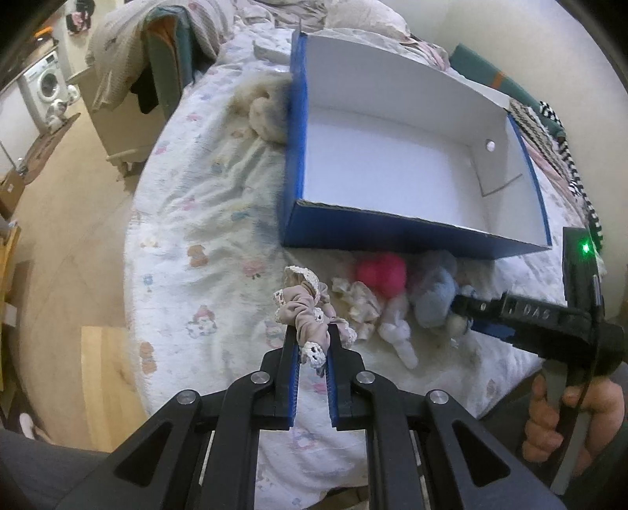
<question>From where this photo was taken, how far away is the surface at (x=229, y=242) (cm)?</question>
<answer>23.4 centimetres from the camera.</answer>
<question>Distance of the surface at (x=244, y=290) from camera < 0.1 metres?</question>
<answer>No.</answer>
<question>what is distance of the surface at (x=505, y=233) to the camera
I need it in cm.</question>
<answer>28.3 centimetres.</answer>
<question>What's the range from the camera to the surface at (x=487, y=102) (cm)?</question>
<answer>Roughly 22.6 centimetres from the viewpoint.</answer>
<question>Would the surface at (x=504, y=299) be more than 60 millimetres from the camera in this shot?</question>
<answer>Yes.</answer>
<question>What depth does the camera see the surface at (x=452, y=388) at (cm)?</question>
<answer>Around 20.9 centimetres.</answer>
